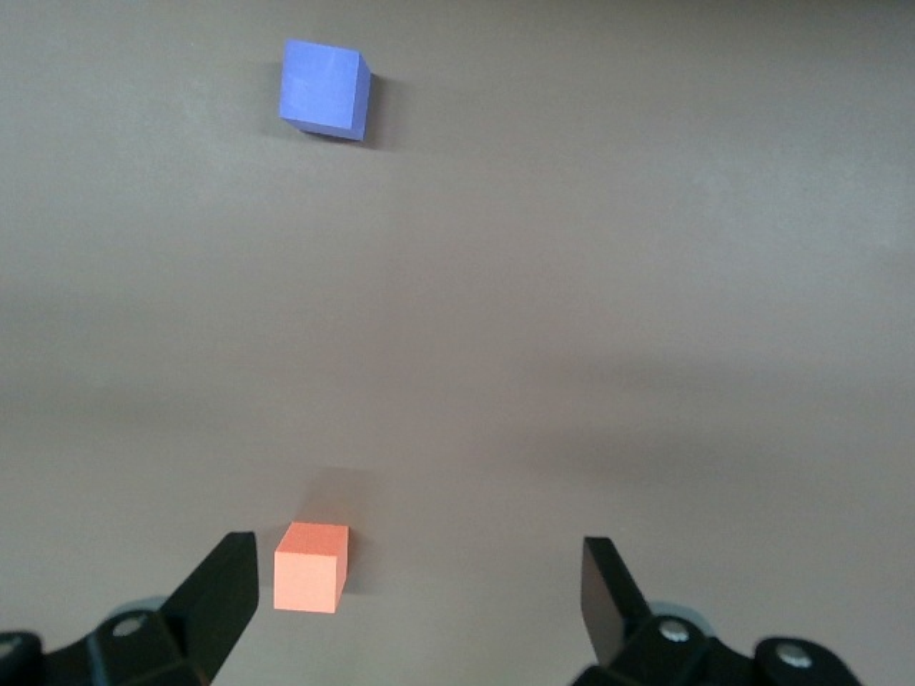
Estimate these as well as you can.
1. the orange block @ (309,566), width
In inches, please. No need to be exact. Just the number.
3
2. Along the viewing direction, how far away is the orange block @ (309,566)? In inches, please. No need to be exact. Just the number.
21
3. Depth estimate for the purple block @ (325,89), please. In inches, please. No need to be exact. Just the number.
17
